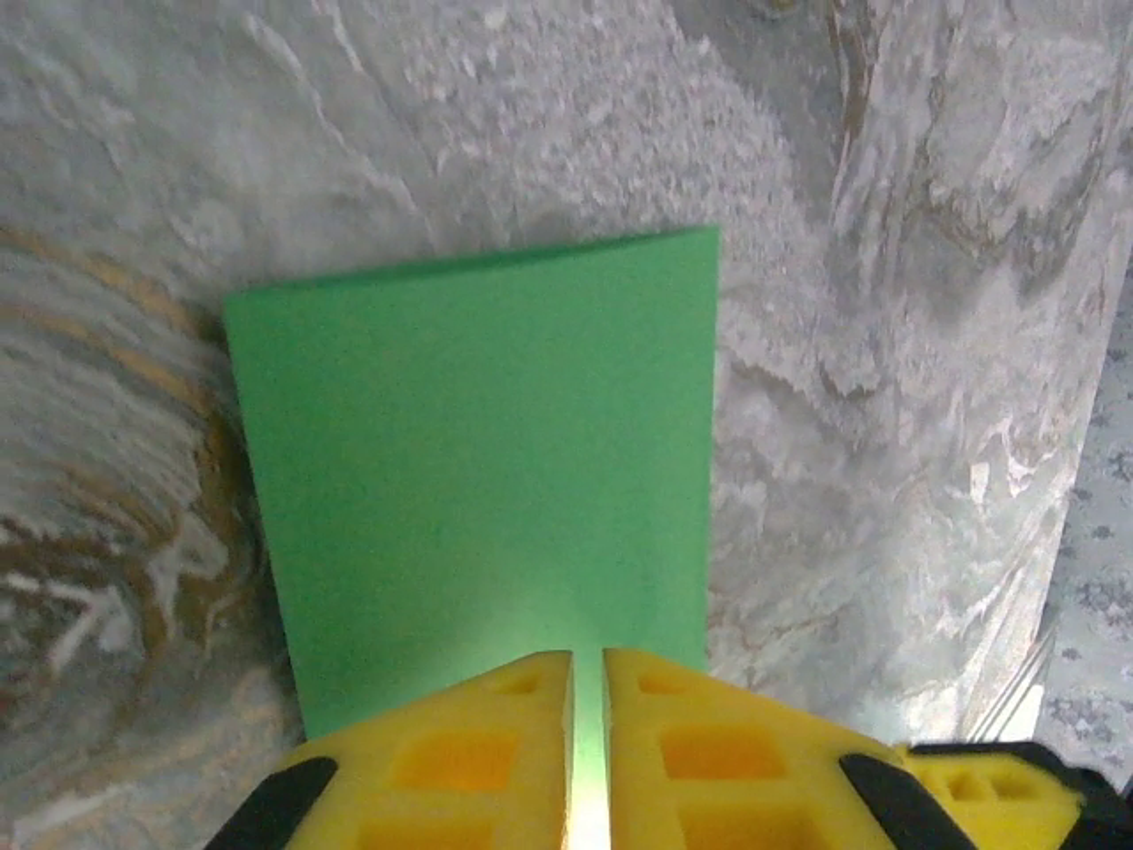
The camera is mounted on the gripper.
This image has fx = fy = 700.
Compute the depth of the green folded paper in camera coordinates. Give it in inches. 4.3 in.
